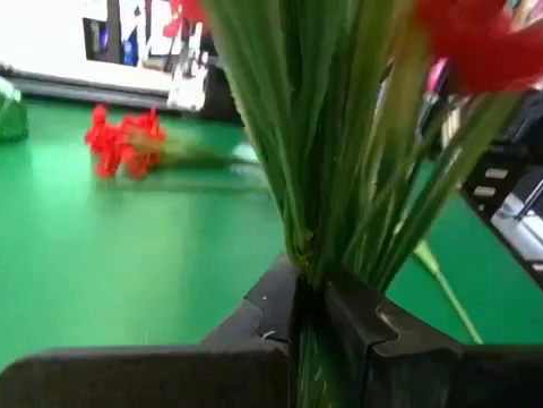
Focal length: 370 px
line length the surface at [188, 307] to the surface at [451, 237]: 34.0 centimetres.
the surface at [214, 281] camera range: 33.3 centimetres.
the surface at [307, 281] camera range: 8.9 centimetres.
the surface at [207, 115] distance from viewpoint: 57.9 centimetres.
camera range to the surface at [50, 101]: 53.5 centimetres.
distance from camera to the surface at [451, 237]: 46.2 centimetres.
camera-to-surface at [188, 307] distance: 30.5 centimetres.
